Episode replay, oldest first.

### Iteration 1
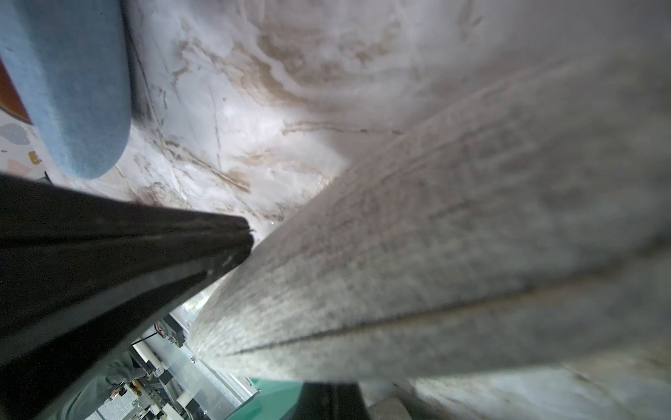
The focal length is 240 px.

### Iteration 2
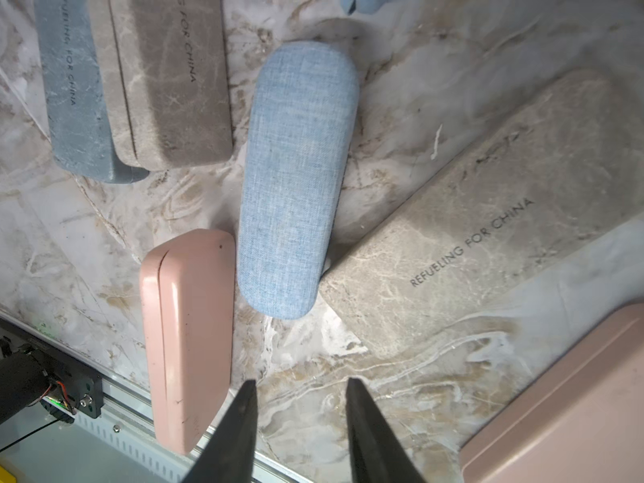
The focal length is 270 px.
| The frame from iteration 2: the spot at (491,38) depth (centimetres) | 14.6 |
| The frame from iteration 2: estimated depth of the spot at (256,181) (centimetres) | 15.9 |
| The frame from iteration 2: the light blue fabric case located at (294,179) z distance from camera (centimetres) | 15.2 |
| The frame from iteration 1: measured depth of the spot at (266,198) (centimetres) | 13.3 |
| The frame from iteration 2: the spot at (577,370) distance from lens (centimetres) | 16.8 |
